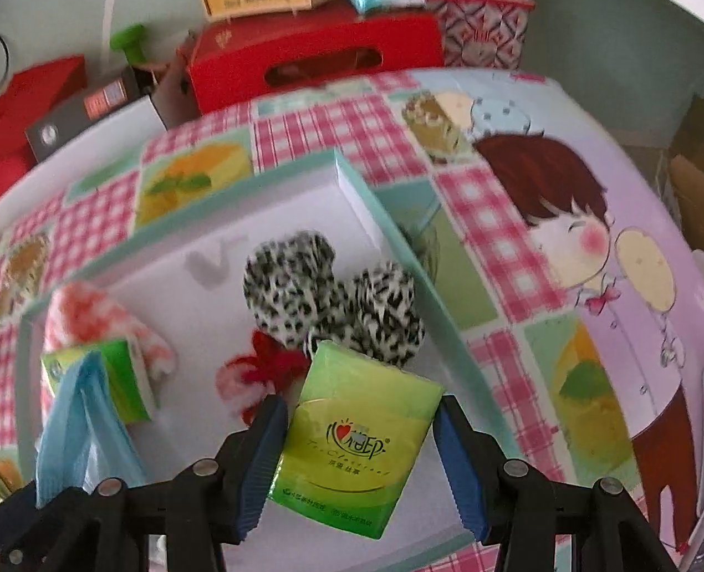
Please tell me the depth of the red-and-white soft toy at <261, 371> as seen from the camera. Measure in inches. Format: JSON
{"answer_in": 6.1}
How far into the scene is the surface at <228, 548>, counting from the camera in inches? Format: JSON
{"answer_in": 5.0}
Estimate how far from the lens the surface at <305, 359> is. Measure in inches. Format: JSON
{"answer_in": 6.1}
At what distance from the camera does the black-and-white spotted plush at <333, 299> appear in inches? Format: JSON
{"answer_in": 6.2}
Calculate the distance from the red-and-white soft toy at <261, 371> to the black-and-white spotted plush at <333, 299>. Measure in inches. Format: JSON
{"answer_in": 1.9}
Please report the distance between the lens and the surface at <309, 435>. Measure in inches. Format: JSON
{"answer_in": 4.1}
